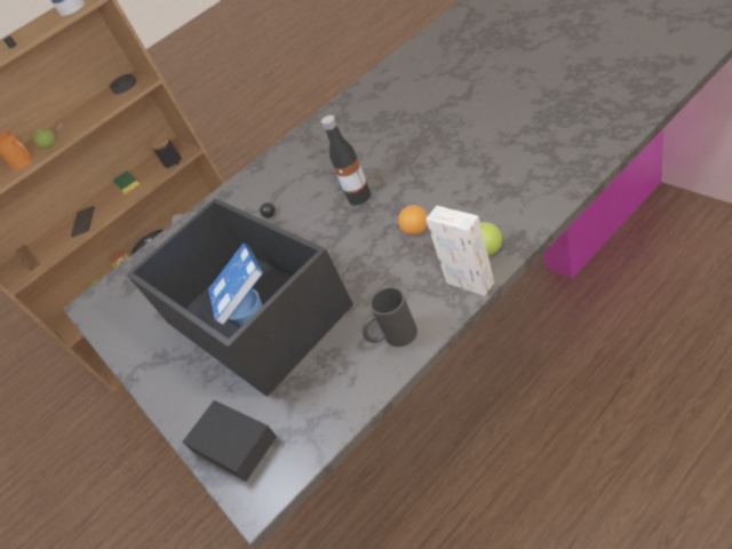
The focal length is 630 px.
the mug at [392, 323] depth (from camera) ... 1.1 metres
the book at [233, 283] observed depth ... 1.3 metres
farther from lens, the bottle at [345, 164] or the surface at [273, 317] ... The bottle at [345, 164]
